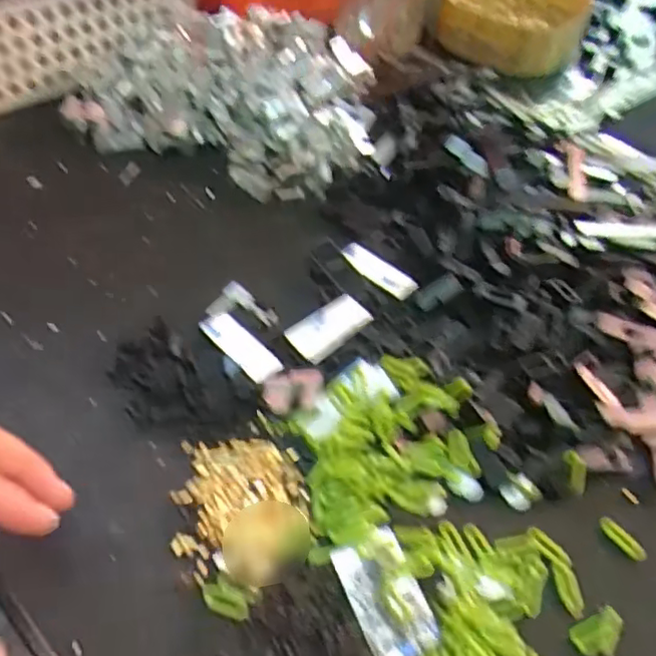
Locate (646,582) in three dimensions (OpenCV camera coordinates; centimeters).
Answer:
(15.2, 12.2, 29.8)

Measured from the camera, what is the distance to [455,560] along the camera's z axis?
293 mm

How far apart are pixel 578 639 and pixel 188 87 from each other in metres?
0.441

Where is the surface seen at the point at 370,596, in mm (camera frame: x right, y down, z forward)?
(19, 117, 272)

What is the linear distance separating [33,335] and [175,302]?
0.085 metres

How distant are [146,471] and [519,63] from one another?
0.523 meters

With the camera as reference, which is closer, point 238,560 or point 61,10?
point 238,560

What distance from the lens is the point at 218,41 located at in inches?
19.46

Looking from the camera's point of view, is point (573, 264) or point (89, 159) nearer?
point (573, 264)

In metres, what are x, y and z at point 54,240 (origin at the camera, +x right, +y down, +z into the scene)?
(-0.188, -0.060, 0.429)

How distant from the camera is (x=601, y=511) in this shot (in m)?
0.319

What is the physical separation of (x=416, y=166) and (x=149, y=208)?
0.665ft

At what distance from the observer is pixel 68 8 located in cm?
48.9

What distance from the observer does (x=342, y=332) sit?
37.7cm

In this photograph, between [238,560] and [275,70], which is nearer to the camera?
[238,560]

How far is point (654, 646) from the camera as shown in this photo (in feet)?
0.912

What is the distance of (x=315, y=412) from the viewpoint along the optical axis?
1.103 feet

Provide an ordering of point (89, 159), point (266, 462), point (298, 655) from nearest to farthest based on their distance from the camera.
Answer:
1. point (298, 655)
2. point (266, 462)
3. point (89, 159)

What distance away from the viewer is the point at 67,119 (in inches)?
18.96

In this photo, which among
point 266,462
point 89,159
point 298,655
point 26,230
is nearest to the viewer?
point 298,655

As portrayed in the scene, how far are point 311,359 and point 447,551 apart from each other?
5.16 inches

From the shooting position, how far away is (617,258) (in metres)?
0.425

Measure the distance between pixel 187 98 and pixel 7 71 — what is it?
14.0 cm
